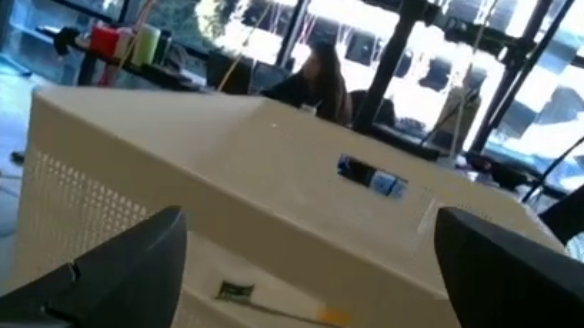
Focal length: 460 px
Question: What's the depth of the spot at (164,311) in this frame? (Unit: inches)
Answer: 3.6 inches

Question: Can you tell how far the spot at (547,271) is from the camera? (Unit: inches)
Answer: 2.9 inches

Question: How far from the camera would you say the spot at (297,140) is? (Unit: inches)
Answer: 21.5 inches

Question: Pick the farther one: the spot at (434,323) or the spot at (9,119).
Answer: The spot at (9,119)

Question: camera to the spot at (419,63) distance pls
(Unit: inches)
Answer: 122.2 inches

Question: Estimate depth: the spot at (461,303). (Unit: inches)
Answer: 3.7 inches

